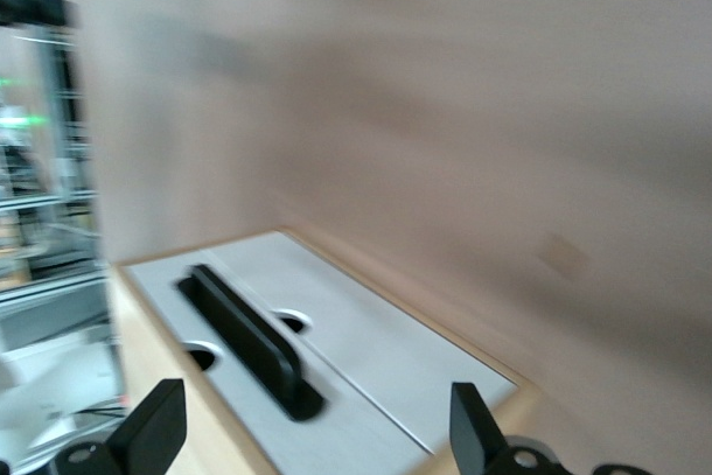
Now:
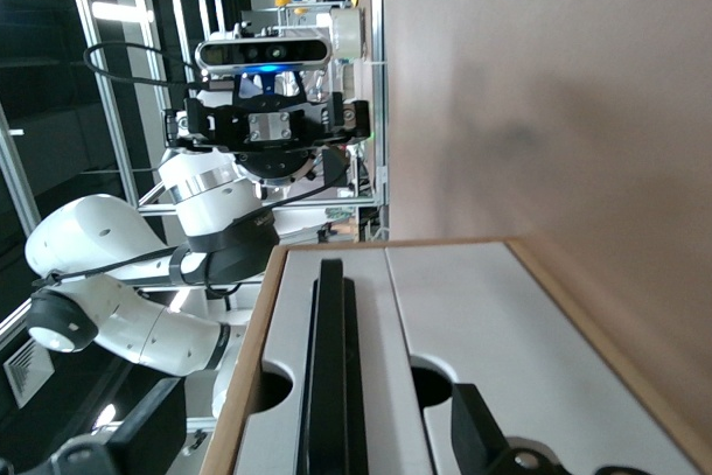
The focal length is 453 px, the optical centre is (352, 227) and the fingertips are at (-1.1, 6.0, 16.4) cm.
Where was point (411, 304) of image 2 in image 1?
[253, 282]
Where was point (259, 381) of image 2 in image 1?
[190, 355]
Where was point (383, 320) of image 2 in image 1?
[246, 295]
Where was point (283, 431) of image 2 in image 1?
[235, 372]
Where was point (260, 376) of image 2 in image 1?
[188, 353]
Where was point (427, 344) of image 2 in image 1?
[278, 303]
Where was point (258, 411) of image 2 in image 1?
[205, 370]
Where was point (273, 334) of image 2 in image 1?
[176, 324]
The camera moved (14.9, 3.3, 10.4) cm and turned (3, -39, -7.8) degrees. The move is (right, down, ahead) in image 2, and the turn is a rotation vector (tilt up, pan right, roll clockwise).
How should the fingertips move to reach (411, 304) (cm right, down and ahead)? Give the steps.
Same point in image 1: (253, 282)
Lens distortion: small
Corrected for the turn = (253, 282) rotated by (-3, 39, 7.8) degrees = (569, 321)
Parallax in x = 569 − 411 = 158 px
Pixels from centre = 569 − 352 = 217 px
Depth = (focal length × move right − pixels from centre × move ahead) ÷ parallax = (453 × 14.9 − 217 × 10.4) ÷ 158 = (6749.7 − 2256.8) ÷ 158 = 4492.9 ÷ 158 = 28.4 cm
Right of the camera = (x − centre x) × depth ÷ focal length = (411 − 352) × 28.4 ÷ 453 = 3.7 cm
Down from the camera = (y − centre y) × depth ÷ focal length = (304 − 227) × 28.4 ÷ 453 = 4.8 cm
Offset = (right, down, depth) − fingertips = (3.7, 4.8, 28.4) − (-1.1, 6.0, 16.4) = (4.8, -1.2, 12.0) cm
If I closed now, would that point be between the fingertips? no
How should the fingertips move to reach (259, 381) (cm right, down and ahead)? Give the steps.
Same point in image 1: (190, 355)
Lens distortion: small
Corrected for the turn = (190, 355) rotated by (-3, 39, 7.8) degrees = (492, 378)
Parallax in x = 492 − 259 = 233 px
Pixels from centre = 492 − 352 = 140 px
Depth = (focal length × move right − pixels from centre × move ahead) ÷ parallax = (453 × 14.9 − 140 × 10.4) ÷ 233 = (6749.7 − 1456) ÷ 233 = 5293.7 ÷ 233 = 22.7 cm
Right of the camera = (x − centre x) × depth ÷ focal length = (259 − 352) × 22.7 ÷ 453 = -4.7 cm
Down from the camera = (y − centre y) × depth ÷ focal length = (381 − 227) × 22.7 ÷ 453 = 7.7 cm
Offset = (right, down, depth) − fingertips = (-4.7, 7.7, 22.7) − (-1.1, 6.0, 16.4) = (-3.6, 1.7, 6.3) cm
If I closed now, would that point be between the fingertips? no
